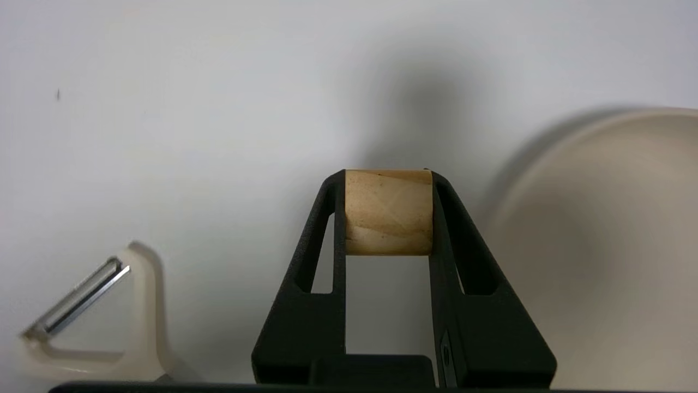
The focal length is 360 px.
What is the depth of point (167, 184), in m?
0.18
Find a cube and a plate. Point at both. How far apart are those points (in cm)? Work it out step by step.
Cube: at (388, 212), depth: about 11.8 cm
Plate: at (610, 240), depth: about 21.1 cm
Offset across the image: about 14.4 cm
Depth offset = 21.1 - 11.8 = 9.3 cm
Total distance = sqrt(offset across the image^2 + depth offset^2) = sqrt(14.4^2 + 9.3^2) = 17.1 cm
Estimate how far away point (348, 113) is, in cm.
20.7
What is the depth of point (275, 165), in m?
0.20
